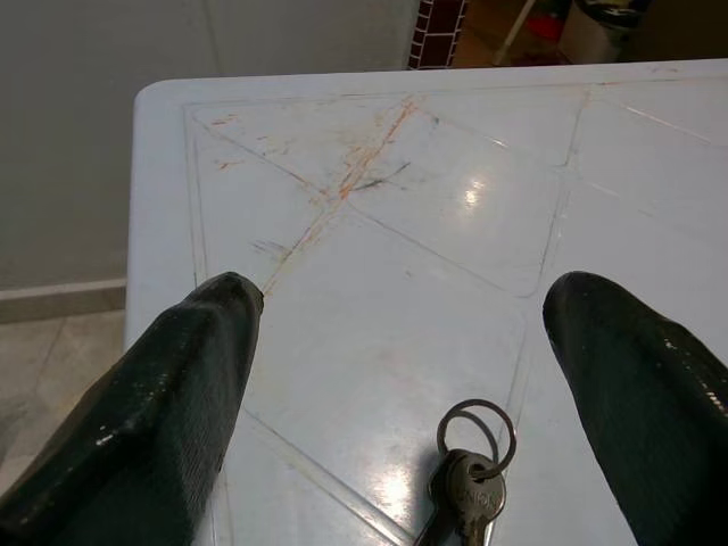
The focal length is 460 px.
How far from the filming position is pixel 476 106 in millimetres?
323

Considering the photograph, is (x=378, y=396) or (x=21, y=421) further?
(x=21, y=421)

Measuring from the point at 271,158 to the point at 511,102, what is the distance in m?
0.183

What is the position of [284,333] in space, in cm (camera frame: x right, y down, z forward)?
(-3.2, 2.8, 19.0)

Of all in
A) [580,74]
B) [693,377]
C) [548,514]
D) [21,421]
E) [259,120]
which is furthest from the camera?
[21,421]

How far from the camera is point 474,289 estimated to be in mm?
216

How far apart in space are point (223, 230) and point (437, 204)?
0.372 feet

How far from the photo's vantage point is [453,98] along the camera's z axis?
32.5 cm

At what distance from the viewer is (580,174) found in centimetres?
28.6

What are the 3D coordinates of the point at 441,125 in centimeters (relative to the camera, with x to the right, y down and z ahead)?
(5.2, -9.3, 30.2)

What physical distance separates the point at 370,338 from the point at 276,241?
0.068m

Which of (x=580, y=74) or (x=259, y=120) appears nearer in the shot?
(x=259, y=120)

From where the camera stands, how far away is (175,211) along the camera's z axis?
227 millimetres

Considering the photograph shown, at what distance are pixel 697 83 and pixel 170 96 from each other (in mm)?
418

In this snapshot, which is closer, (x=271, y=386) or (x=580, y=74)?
(x=271, y=386)

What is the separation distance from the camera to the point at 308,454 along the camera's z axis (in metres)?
0.160

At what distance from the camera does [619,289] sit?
90 mm

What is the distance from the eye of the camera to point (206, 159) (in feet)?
0.833

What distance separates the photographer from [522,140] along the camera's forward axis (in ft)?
0.995

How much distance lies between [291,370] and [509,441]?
86 millimetres

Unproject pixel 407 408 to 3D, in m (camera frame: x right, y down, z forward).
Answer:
(0.017, 0.054, 0.174)

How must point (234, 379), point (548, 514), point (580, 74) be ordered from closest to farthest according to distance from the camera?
point (234, 379) < point (548, 514) < point (580, 74)

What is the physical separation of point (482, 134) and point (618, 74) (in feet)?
0.565
